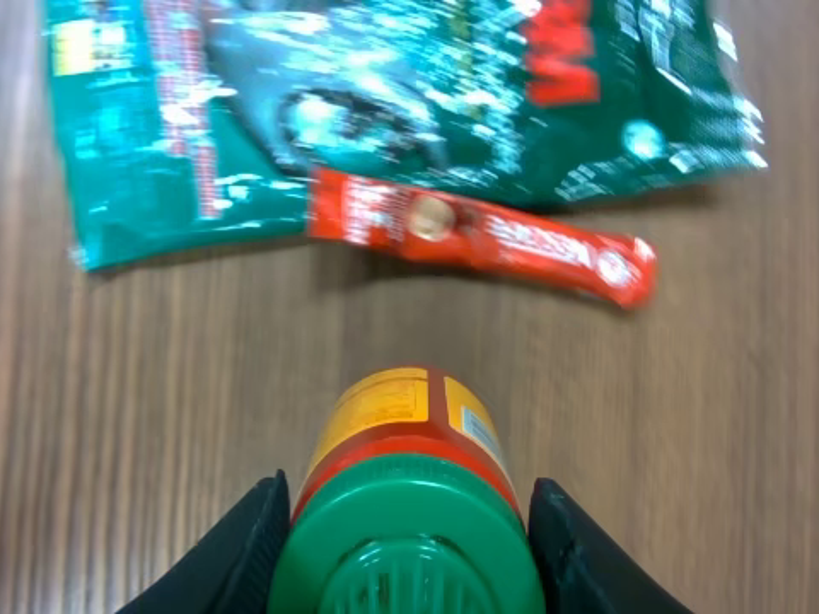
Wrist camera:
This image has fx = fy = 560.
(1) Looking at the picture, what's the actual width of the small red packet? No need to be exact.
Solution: 3 cm
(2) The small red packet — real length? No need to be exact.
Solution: 15 cm
